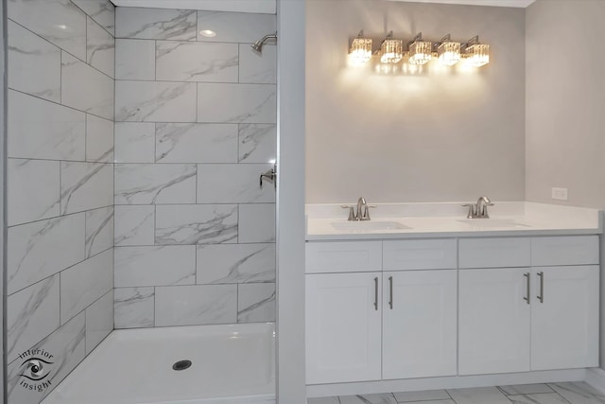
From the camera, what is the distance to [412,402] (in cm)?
191

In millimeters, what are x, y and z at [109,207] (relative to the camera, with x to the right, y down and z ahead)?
(-1212, 36, 2307)

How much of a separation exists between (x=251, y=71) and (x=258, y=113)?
28 cm

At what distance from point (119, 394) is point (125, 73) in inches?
73.5

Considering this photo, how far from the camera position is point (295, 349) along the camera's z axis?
1.71m

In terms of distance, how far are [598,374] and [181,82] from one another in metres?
2.98

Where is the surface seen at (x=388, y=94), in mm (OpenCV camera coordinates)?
(584, -736, 2514)

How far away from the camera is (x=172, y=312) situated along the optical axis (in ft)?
8.02

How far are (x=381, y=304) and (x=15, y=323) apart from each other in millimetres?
1642

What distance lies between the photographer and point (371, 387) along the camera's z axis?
197cm

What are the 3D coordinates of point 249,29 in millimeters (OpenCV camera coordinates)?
(-355, -1144, 2447)

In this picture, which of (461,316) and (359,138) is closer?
(461,316)

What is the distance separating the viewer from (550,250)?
6.60 ft

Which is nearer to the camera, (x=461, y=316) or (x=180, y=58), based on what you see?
(x=461, y=316)

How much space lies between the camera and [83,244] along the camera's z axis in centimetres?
202

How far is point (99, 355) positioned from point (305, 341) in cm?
124

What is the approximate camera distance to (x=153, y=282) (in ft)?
7.97

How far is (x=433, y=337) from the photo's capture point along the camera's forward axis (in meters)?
1.94

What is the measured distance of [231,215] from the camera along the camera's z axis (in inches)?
97.3

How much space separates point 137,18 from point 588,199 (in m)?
2.95
